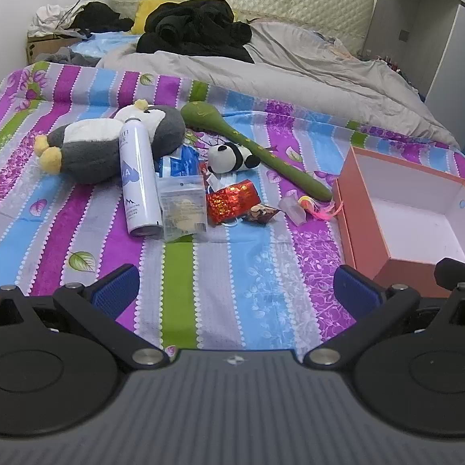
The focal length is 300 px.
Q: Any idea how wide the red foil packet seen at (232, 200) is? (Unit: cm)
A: 6.0cm
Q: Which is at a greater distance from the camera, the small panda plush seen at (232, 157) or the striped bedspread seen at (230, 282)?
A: the small panda plush
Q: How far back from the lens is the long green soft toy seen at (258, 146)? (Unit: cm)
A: 68.4cm
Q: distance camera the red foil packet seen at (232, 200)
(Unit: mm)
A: 533mm
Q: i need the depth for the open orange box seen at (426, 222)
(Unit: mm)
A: 615mm
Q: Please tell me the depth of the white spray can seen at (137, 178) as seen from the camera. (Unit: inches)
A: 18.6in
